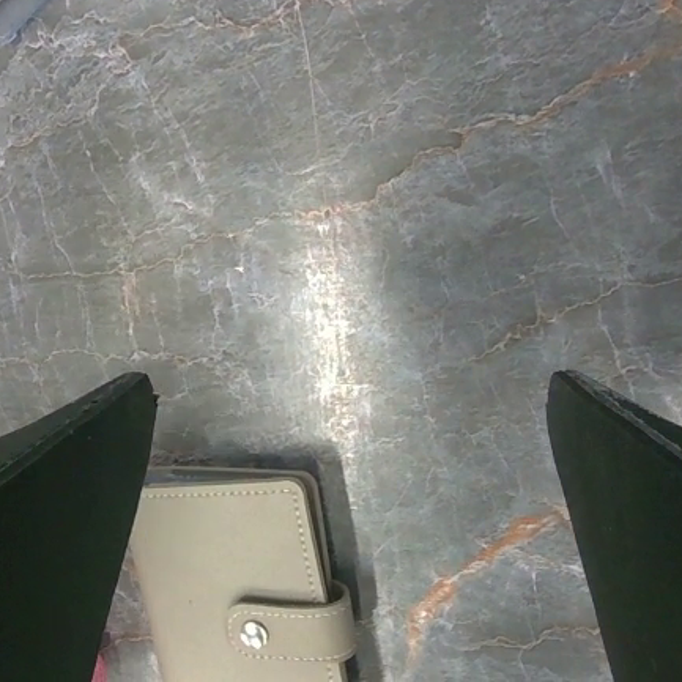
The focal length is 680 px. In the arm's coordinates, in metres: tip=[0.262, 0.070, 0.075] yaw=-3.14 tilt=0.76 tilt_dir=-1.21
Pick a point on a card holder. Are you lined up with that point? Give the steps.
Card holder: pixel (249, 615)
Going straight down, the gripper lands at: (422, 324)
Gap right in the image ≈ -0.053 m
Gap up in the image ≈ -0.100 m
Image right, in the arm's axes = (cos(yaw), sin(yaw)) = (cos(-3.14), sin(-3.14)) = (-1.000, -0.002)
Image up, in the arm's axes = (-sin(yaw), cos(yaw)) = (0.002, -1.000)
Move = gap right × image right + gap up × image up = -0.053 × (-1.000, -0.002) + (-0.100) × (0.002, -1.000) = (0.053, 0.100) m
Goal = tip + move = (0.262, 0.070) + (0.053, 0.100) = (0.315, 0.170) m
Distance to move = √(0.053² + 0.100²) = 0.113 m
Lined up (within 0.02 m)? 0.113 ≥ 0.02, so no
